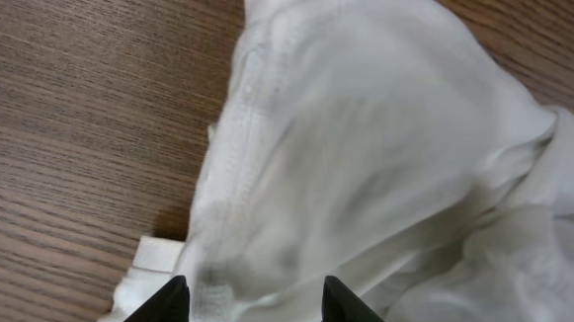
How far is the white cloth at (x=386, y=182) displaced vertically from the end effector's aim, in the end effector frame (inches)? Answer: Aligning the fingers with the white cloth at (x=386, y=182), as seen in the wrist camera, takes a vertical move of 0.4 in up.
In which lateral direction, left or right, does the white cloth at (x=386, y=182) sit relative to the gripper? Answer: To center on the white cloth at (x=386, y=182), the arm must translate right.
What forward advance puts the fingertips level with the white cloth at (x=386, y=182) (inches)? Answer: Only counting the approach direction, the white cloth at (x=386, y=182) is forward of the fingertip plane by 2.1 in.
